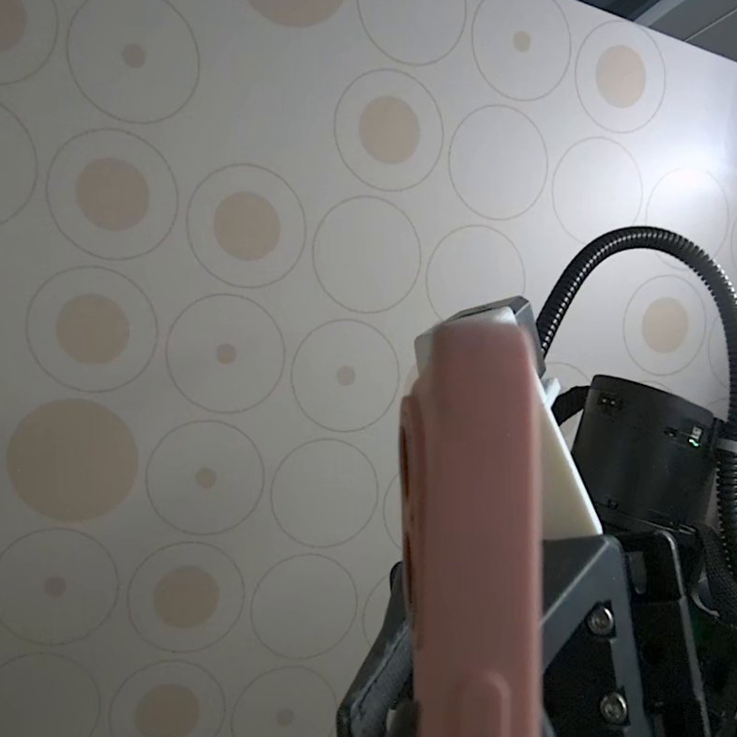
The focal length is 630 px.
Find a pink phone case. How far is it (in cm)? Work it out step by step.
Location: (474, 404)
Edge pixels: (413, 631), (537, 628)
Apparent size = √((537 − 413)² + (631 − 628)²) = 124 px
True size ≈ 1.2 cm
Depth = focal length × true size / apparent size = 630 × 1.2 / 124 = 6.1 cm
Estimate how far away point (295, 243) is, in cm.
59.4
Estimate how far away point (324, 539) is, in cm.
63.5
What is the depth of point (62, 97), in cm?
53.3
